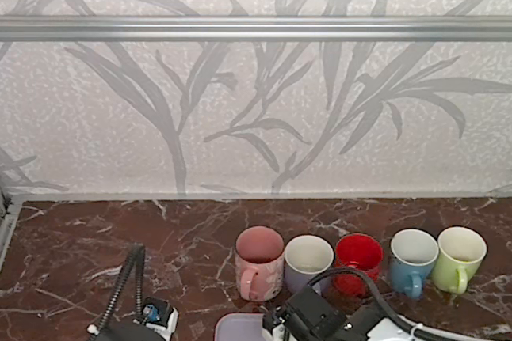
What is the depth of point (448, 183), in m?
1.278
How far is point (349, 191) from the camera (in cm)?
128.6
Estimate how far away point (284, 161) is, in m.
1.222
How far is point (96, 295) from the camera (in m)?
1.088
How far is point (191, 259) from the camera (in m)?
1.144
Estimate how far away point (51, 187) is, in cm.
126.5
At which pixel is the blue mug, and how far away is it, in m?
(413, 252), 1.046 m
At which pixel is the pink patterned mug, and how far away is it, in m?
(259, 248), 1.056 m
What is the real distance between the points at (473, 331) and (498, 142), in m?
0.411
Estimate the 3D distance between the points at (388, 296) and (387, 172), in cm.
30.3
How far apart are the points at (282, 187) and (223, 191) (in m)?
0.130
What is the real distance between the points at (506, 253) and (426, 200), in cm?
19.4
